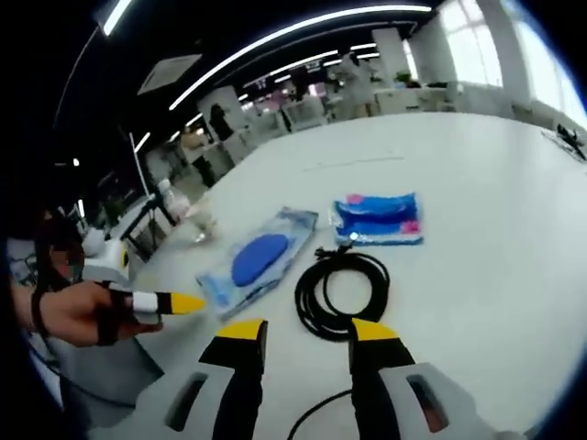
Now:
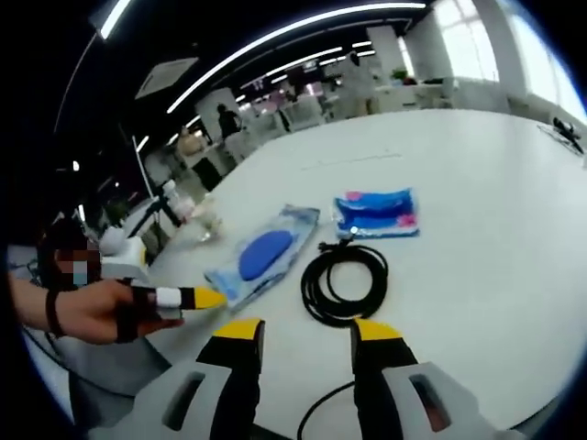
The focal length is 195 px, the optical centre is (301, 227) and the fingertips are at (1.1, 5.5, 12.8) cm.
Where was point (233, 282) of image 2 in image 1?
[225, 287]
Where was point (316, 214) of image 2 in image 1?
[314, 217]
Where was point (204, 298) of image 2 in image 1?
[182, 304]
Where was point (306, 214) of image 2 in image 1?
[304, 218]
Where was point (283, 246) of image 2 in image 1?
[279, 250]
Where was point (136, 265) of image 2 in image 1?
[115, 268]
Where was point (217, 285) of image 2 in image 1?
[208, 290]
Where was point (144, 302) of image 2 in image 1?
[122, 306]
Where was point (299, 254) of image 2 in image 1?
[295, 260]
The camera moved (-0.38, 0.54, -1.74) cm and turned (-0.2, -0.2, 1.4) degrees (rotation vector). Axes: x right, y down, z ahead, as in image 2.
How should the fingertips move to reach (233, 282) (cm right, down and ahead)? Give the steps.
Same point in image 1: (225, 287)
Lens distortion: small
With the camera's turn undone = (225, 287) rotated by (0.2, 0.2, -1.4) degrees = (227, 288)
Shift in x = 227 - 233 = -6 px, too small to triangulate
Depth ~ 29.5 cm
Right of the camera ~ -11.0 cm
Down from the camera ~ 8.9 cm
Offset = (right, down, depth) - fingertips = (-11.0, 8.9, 29.5) - (1.1, 5.5, 12.8) = (-12.1, 3.4, 16.7) cm
Between the fingers? no
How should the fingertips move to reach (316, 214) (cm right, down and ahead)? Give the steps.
Same point in image 1: (314, 217)
Lens distortion: small
With the camera's turn undone = (314, 217) rotated by (0.2, 0.2, -1.4) degrees = (314, 216)
Shift in x = 314 - 316 = -2 px, too small to triangulate
Depth ~ 32.7 cm
Right of the camera = (x - centre x) * depth / focal length = (316 - 301) * 32.7 / 195 = 2.5 cm
Down from the camera = (y - centre y) * depth / focal length = (214 - 227) * 32.7 / 195 = -2.2 cm
Offset = (right, down, depth) - fingertips = (2.5, -2.2, 32.7) - (1.1, 5.5, 12.8) = (1.4, -7.7, 19.9) cm
Between the fingers? no
